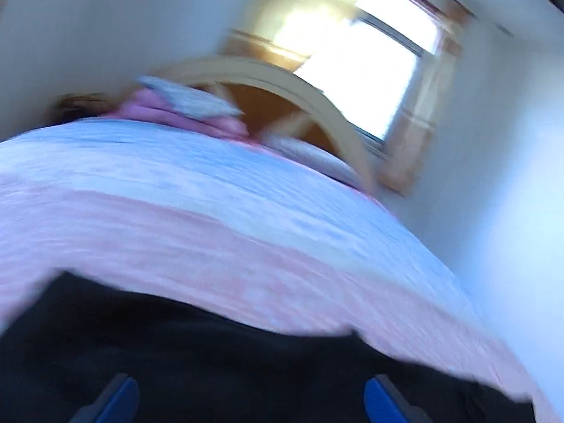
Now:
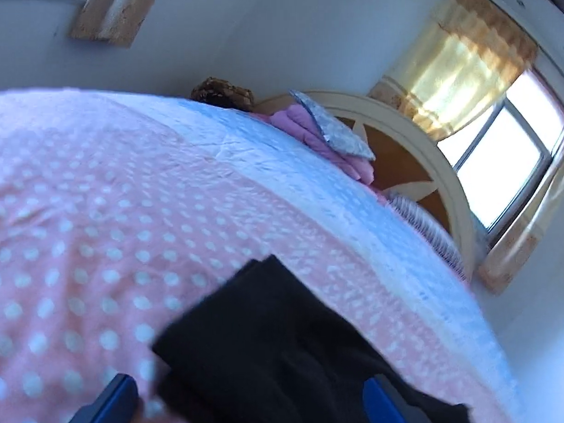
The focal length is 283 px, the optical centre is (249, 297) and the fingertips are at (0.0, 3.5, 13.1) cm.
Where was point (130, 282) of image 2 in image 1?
out of view
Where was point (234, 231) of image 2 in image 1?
[61, 253]
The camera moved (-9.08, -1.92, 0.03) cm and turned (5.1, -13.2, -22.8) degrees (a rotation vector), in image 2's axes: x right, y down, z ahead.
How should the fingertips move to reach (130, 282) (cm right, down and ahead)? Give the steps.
In image 1: out of view, so can't triangulate
Depth ≈ 15.1 cm
Right of the camera ≈ -6.8 cm
Down from the camera ≈ -0.9 cm
From the fingertips = (right, down, depth) - fingertips = (-6.8, -0.9, 15.1) - (0.0, 3.5, 13.1) = (-6.8, -4.4, 2.0) cm
Between the fingers? no
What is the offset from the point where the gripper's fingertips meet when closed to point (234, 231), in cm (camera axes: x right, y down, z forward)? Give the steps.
In image 1: (61, 253)
Lens distortion: too large to triangulate
Depth ≈ 25.7 cm
Right of the camera = (x - centre x) · depth / focal length = (234 - 249) · 25.7 / 283 = -1.4 cm
Down from the camera = (y - centre y) · depth / focal length = (231 - 297) · 25.7 / 283 = -6.0 cm
From the fingertips = (right, down, depth) - fingertips = (-1.4, -6.0, 25.7) - (0.0, 3.5, 13.1) = (-1.4, -9.5, 12.6) cm
Between the fingers? no
